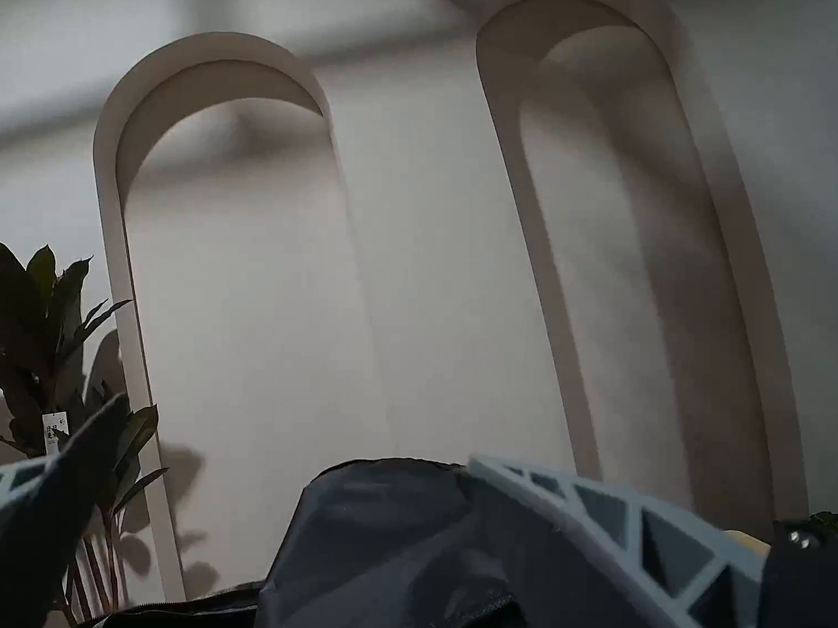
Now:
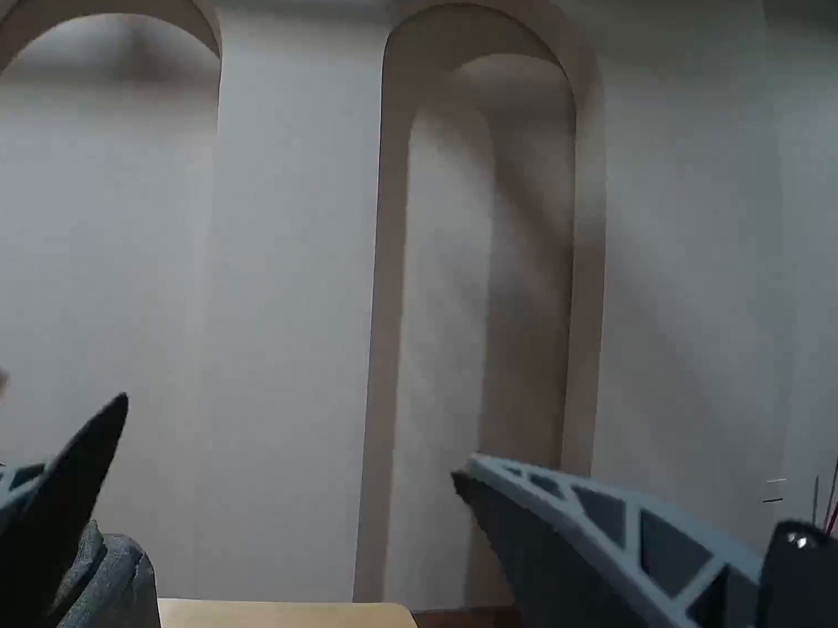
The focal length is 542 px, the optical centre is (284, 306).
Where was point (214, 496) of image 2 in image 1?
hidden
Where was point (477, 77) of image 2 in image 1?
[565, 60]
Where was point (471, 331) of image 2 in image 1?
[639, 302]
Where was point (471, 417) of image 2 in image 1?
[664, 388]
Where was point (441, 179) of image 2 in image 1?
[563, 165]
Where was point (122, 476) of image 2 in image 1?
hidden
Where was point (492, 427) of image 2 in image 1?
[687, 392]
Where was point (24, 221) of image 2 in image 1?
[187, 309]
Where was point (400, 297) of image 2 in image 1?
[558, 287]
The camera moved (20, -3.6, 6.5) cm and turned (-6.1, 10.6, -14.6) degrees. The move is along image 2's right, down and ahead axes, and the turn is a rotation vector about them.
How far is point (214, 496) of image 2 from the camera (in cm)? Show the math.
Same point in image 1: hidden, so can't triangulate
Depth by eye ≈ 159.8 cm
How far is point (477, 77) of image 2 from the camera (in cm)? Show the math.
Same point in image 1: (565, 60)
Lens distortion: too large to triangulate
Depth by eye ≈ 186.2 cm
